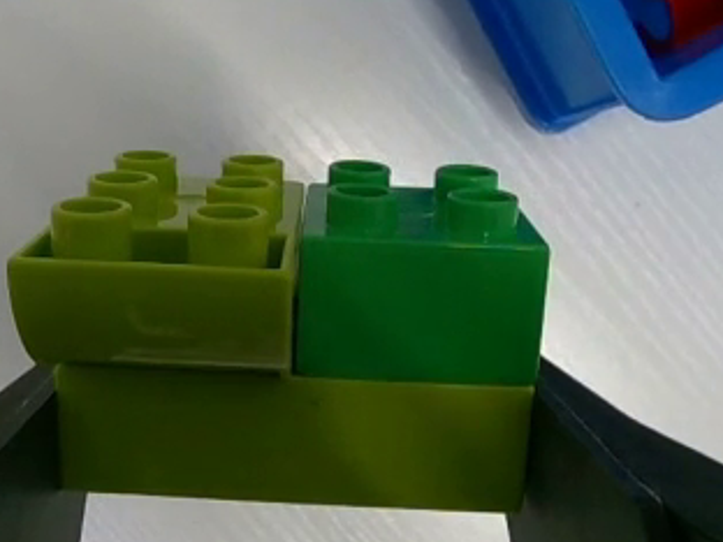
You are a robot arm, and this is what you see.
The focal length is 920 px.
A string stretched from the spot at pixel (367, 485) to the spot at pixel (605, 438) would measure 0.035 meters.
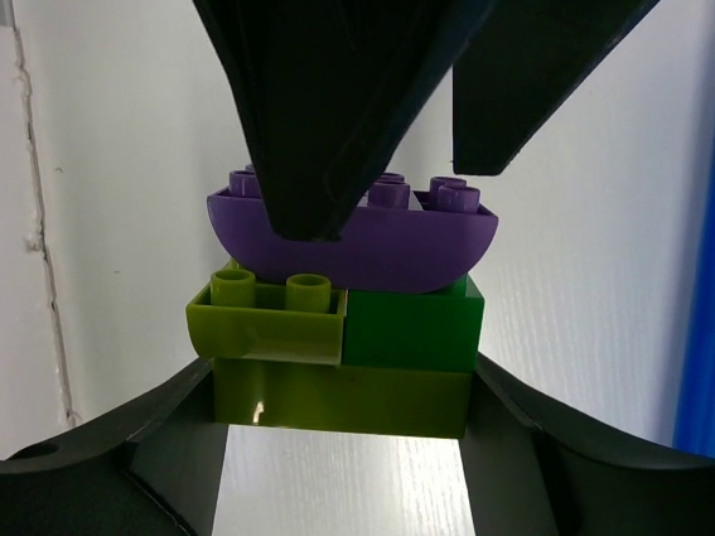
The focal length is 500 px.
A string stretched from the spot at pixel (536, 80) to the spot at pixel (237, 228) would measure 0.081 meters.
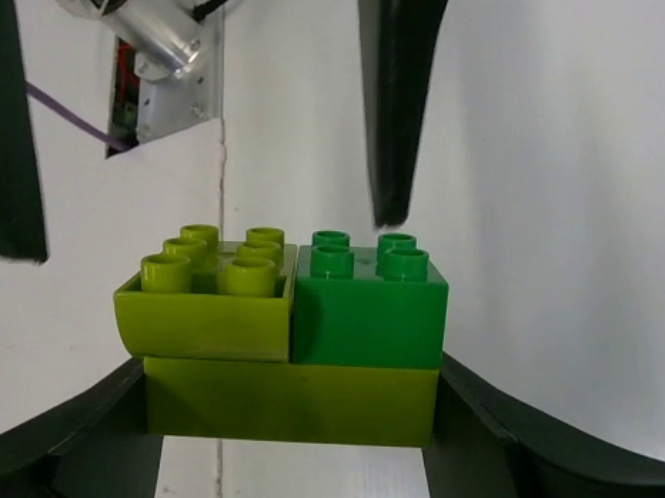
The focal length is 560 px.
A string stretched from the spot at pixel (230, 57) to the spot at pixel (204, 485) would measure 0.342 meters.
